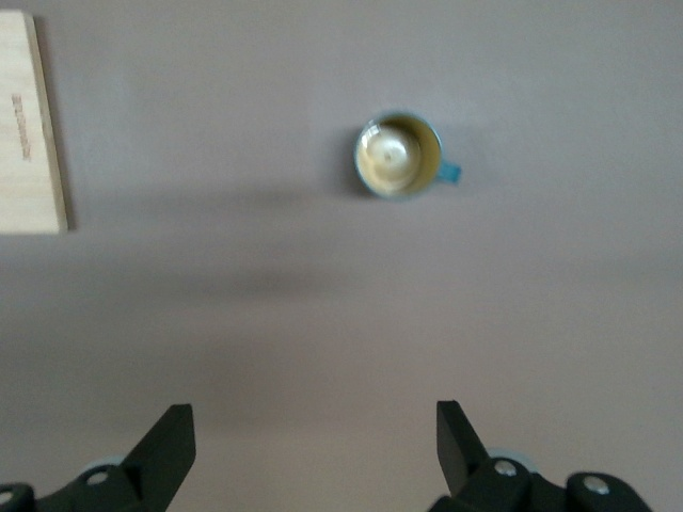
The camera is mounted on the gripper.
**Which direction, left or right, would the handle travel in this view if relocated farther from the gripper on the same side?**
right

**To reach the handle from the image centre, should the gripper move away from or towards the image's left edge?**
away from

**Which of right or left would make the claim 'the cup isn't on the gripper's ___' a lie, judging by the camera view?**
right

